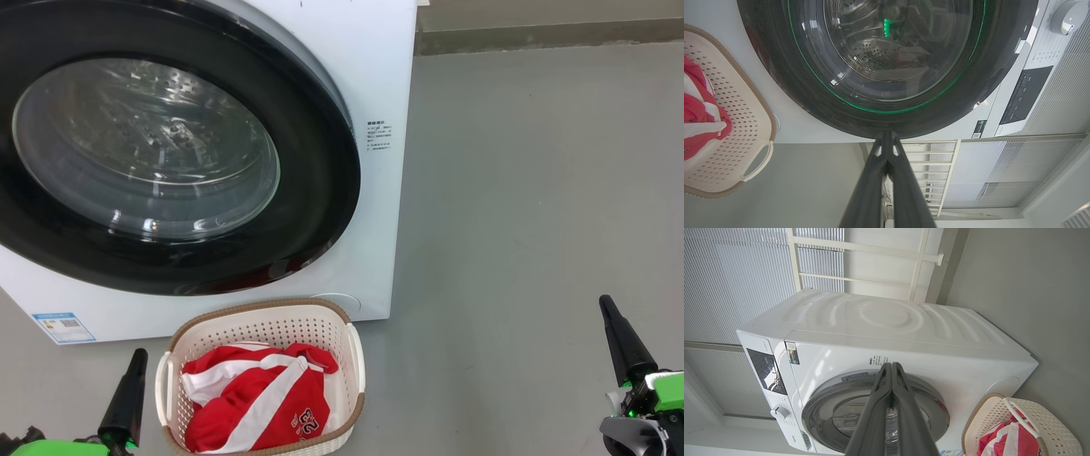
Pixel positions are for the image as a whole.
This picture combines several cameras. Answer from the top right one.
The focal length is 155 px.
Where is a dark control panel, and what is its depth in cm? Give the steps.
Pixel: (1026, 95)
Edges: (1010, 123), (1038, 67)
Apparent size = sqrt((1038 - 1010)^2 + (123 - 67)^2) = 63 px
Physical size ≈ 15.6 cm
Distance = focal length * physical size / apparent size = 155 * 15.6 / 63 = 38.4 cm
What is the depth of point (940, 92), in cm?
34.2
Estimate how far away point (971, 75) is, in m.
0.309
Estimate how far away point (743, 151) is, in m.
0.365
